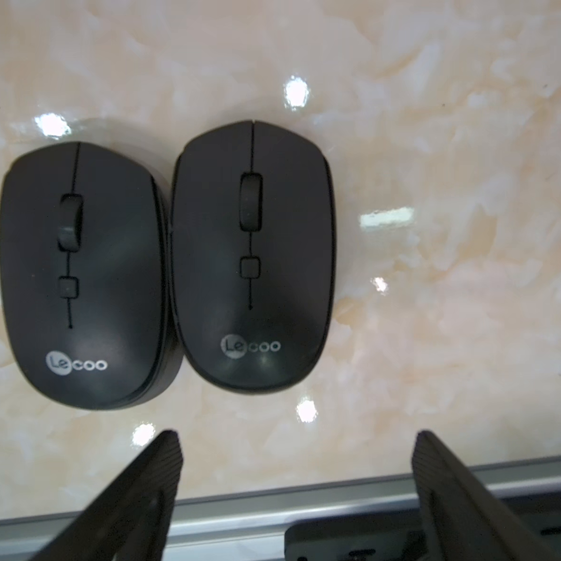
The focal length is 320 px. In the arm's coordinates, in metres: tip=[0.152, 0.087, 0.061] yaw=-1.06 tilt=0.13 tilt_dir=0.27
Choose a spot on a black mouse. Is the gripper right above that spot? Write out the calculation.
Black mouse: pixel (252, 237)
Going straight down, the gripper lands at: (297, 391)
Error right in the image: about -0.015 m
Error up in the image: about 0.055 m
Image right, in the arm's axes = (cos(yaw), sin(yaw)) = (cos(-1.06), sin(-1.06)) = (0.489, -0.872)
Image up, in the arm's axes = (-sin(yaw), cos(yaw)) = (0.872, 0.489)
Move = error right * image right + error up * image up = -0.015 * (0.489, -0.872) + 0.055 * (0.872, 0.489) = (0.041, 0.040) m
Target = tip + move = (0.152, 0.087) + (0.041, 0.040) = (0.193, 0.127) m
Distance to move = sqrt(0.041^2 + 0.040^2) = 0.057 m
Lined up (within 0.02 m)? 0.057 >= 0.02, so no
